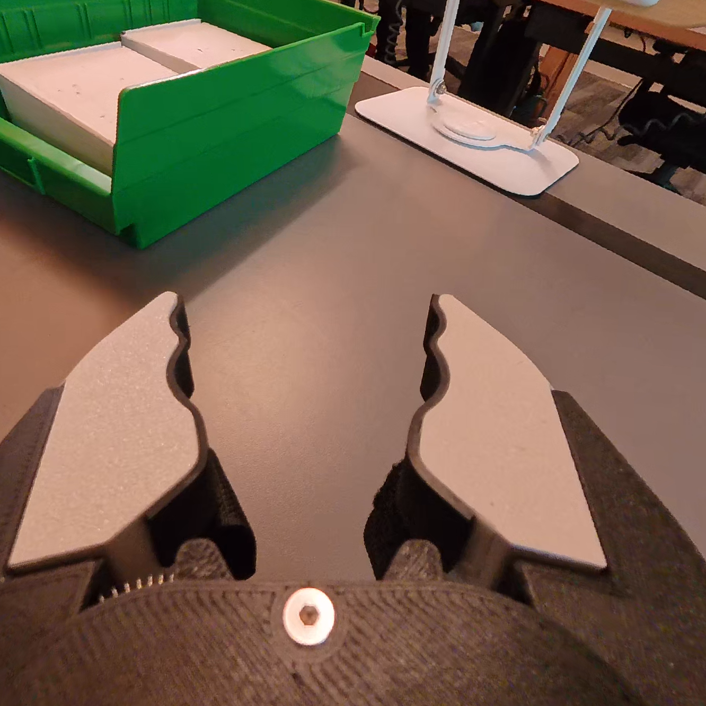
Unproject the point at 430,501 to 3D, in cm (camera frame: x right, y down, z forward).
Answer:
(1.2, 2.4, 7.4)

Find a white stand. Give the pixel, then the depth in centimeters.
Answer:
(477, 138), 46.3 centimeters

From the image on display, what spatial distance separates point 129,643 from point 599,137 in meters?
3.337

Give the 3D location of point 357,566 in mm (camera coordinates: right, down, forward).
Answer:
(0, 84, 179)

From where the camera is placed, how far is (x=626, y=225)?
1.385ft

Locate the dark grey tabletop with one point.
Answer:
[351, 254]

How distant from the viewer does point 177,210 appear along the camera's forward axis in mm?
263

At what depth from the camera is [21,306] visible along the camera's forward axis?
212mm

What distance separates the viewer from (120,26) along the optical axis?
1.135 ft

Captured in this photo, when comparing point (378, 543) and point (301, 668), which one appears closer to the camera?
point (301, 668)

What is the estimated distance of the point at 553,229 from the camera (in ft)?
1.277

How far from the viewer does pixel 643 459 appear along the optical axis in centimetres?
24.9

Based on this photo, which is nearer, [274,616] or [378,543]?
[274,616]

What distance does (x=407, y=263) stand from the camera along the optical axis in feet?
1.023

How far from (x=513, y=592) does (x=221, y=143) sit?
283 millimetres

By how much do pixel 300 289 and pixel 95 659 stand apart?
0.235 meters

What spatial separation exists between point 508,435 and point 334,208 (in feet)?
0.949

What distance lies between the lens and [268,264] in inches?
10.90

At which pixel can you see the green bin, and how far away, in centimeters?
(219,155), 26.6 centimeters
